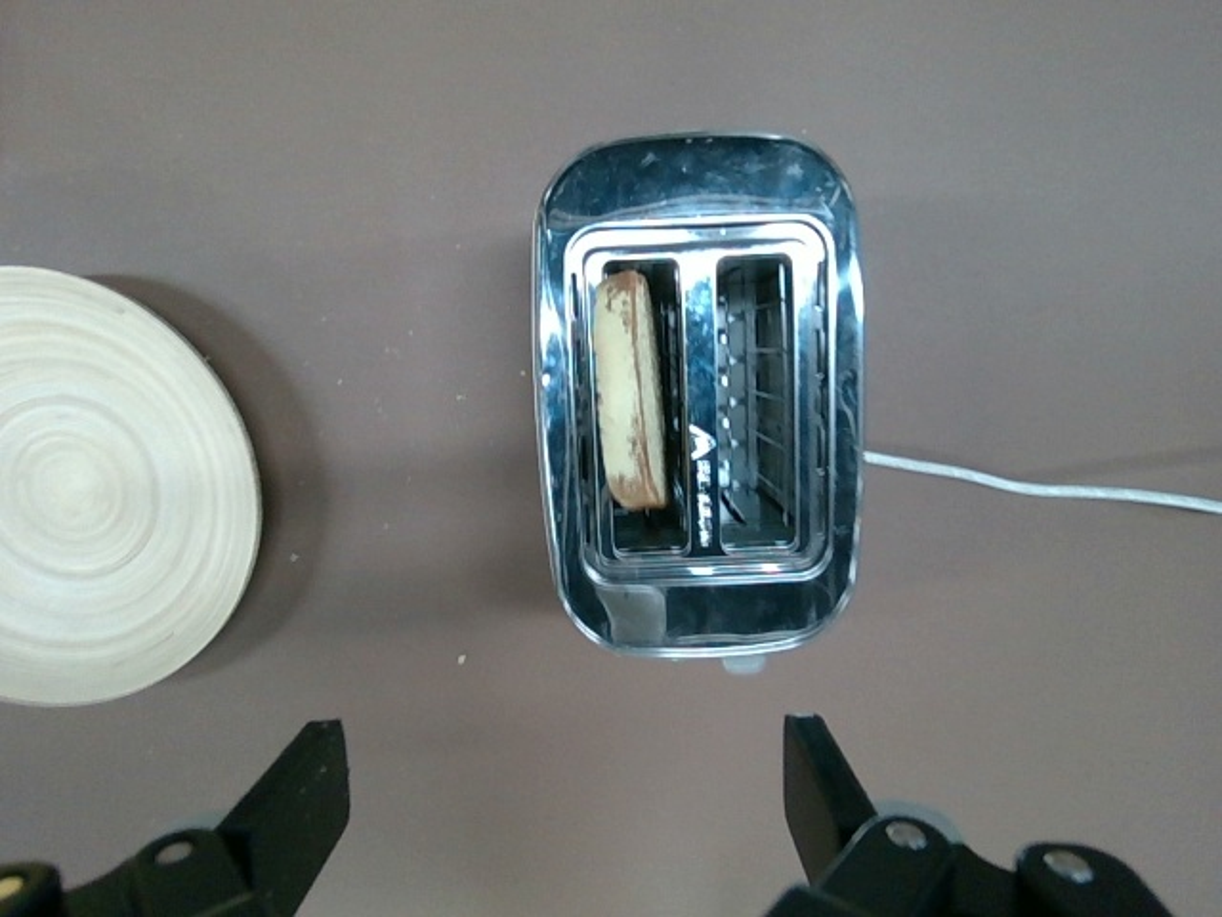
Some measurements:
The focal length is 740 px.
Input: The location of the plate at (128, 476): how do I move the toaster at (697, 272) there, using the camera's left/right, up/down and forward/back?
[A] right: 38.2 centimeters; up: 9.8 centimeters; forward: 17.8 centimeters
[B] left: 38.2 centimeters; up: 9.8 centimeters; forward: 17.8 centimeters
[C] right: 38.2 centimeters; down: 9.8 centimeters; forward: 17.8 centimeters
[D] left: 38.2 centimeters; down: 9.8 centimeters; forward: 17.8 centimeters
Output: [D] left: 38.2 centimeters; down: 9.8 centimeters; forward: 17.8 centimeters
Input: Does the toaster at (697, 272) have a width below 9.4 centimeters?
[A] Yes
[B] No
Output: [B] No
